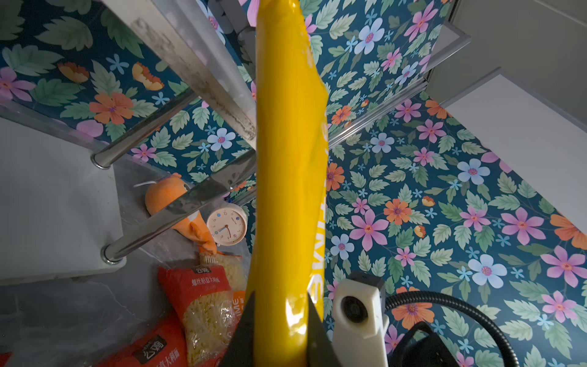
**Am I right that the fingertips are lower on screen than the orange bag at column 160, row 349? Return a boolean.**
false

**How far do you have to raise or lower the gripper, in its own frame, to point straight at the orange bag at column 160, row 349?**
down: 260 mm

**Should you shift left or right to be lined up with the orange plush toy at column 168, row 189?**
left

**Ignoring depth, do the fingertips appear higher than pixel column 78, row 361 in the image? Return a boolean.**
true

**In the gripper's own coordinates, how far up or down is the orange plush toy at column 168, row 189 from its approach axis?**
down: 118 mm

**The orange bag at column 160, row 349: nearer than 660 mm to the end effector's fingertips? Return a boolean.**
true

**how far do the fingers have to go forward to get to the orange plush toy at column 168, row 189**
339 mm

